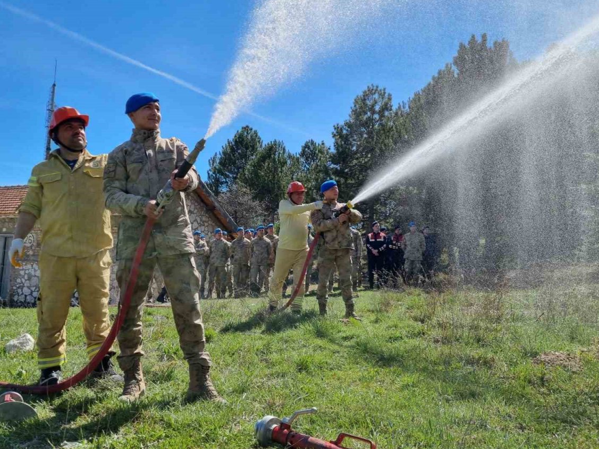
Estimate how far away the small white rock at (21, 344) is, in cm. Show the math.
Edges: (4, 347), (35, 340)
Physical size ≈ 37.6 cm
Size in pixels = √((35 − 4)² + (347 − 340)²) = 32 px
Focal length ≈ 440 px
Distance = focal length × physical size / size in pixels = 440 × 37.6 / 32 = 517.0 cm
